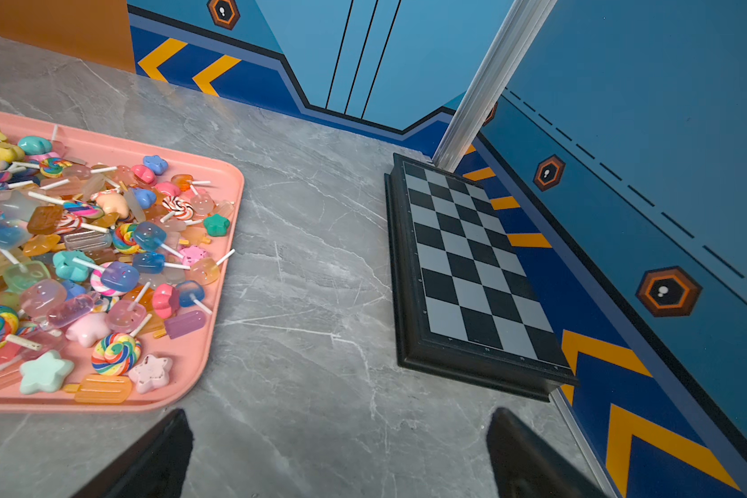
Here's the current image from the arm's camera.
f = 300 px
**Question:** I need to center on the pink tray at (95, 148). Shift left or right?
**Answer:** left

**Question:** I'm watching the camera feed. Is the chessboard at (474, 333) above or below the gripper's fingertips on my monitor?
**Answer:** above

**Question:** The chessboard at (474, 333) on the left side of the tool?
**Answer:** nope

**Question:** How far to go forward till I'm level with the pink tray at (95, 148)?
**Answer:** around 277 millimetres

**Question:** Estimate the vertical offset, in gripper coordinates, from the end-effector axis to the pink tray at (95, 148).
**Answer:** 36 millimetres up

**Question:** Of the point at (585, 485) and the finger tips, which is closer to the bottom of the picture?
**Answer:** the point at (585, 485)

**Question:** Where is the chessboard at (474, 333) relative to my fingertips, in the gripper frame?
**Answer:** 120 millimetres to the right, then 91 millimetres down, then 149 millimetres forward

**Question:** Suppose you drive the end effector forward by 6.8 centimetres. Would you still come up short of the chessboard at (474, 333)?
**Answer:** yep

